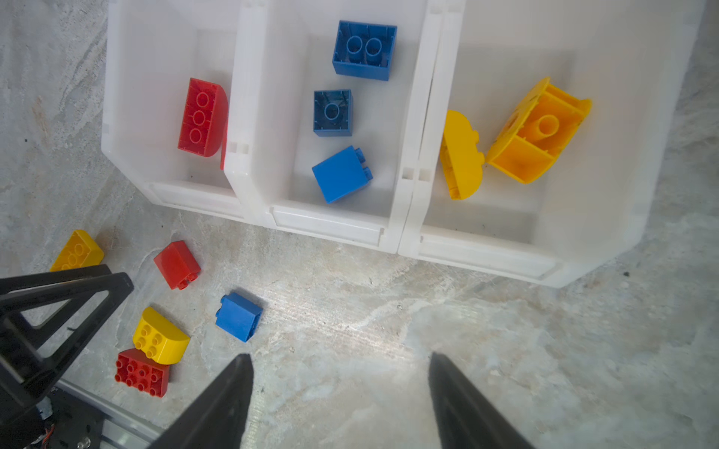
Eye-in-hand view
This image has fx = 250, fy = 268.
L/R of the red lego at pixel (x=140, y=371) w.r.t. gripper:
left
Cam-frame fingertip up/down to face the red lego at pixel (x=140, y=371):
down
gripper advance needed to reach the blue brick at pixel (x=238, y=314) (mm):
132
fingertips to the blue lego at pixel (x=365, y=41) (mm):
226
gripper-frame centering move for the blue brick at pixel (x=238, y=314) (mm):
left: 103, then down: 106
